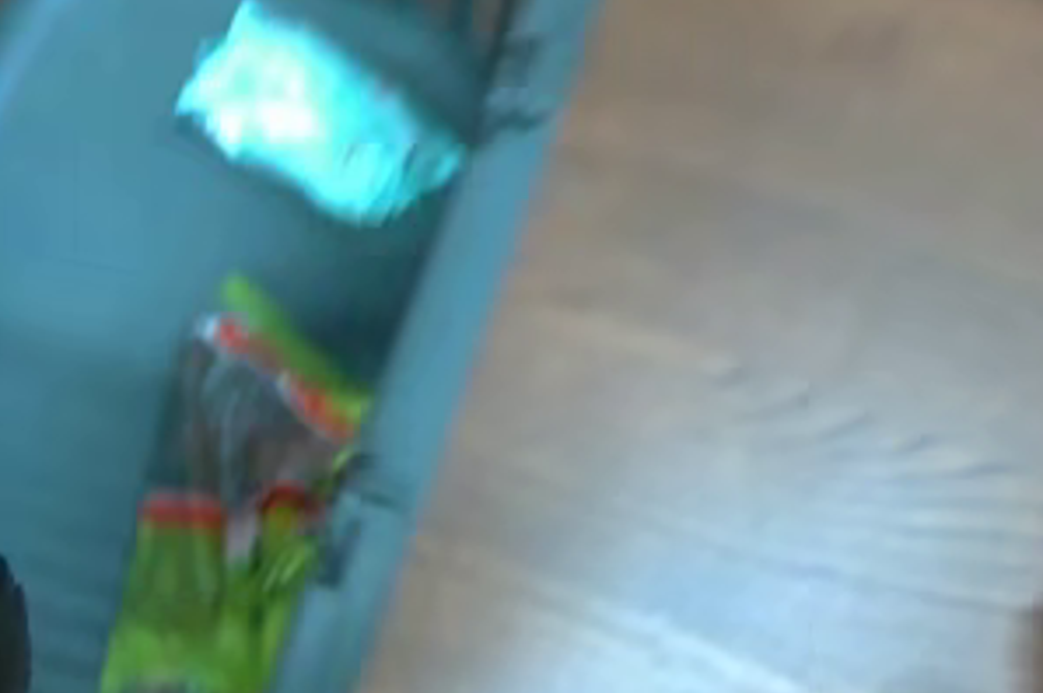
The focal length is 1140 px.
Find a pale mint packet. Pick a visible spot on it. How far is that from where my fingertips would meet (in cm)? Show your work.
Where the fingertips would meet: at (577, 619), depth ≈ 9.5 cm
Pale mint packet: at (292, 106), depth ≈ 48.3 cm
Ahead = object depth - fingertip depth = 48.3 - 9.5 = 38.8 cm
Right of the fingertips ≈ -12.5 cm
Down from the fingertips ≈ -8.1 cm
Total distance = sqrt(ahead^2 + right^2 + down^2) = sqrt(38.8^2 + (-12.5)^2 + (-8.1)^2) = 41.6 cm
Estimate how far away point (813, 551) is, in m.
0.51
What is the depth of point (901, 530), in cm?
51.6
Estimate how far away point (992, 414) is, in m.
0.54
